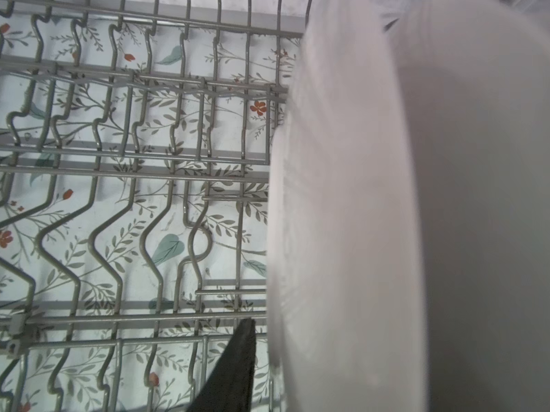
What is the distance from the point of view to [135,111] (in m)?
0.205

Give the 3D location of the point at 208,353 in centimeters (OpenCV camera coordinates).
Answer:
(-5.0, 10.6, 18.2)

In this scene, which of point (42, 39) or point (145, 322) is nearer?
point (145, 322)

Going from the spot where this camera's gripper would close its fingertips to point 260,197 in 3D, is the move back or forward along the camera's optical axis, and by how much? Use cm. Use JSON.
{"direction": "forward", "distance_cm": 10.5}

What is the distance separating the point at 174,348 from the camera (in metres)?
0.181

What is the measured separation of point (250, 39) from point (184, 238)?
18.7 centimetres

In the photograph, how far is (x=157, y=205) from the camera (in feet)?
0.643

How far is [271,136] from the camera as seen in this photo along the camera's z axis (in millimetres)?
212

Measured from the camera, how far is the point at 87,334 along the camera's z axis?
178 mm

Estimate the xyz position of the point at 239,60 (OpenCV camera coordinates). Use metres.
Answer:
(-0.034, -0.132, 0.221)

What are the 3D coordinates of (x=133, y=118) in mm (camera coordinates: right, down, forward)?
(-121, -71, 204)

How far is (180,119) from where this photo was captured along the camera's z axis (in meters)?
0.208

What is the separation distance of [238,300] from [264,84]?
18.3 cm

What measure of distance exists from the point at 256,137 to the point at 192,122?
5.7 cm

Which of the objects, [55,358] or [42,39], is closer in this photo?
[55,358]

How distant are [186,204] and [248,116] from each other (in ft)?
0.301

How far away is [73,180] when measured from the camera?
19.3cm

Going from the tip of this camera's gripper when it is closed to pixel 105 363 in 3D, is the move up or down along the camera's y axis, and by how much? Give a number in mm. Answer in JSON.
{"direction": "down", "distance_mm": 58}

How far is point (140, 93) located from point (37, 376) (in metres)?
0.212

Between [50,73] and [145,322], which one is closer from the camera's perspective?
[145,322]

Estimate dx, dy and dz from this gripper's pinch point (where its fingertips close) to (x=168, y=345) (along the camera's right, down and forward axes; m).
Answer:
(-0.084, 0.050, 0.086)

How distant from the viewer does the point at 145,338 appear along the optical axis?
0.180 metres

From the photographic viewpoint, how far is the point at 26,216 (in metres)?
0.188

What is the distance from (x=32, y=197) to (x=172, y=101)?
0.420 feet

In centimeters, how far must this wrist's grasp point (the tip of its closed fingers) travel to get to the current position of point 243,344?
2.3
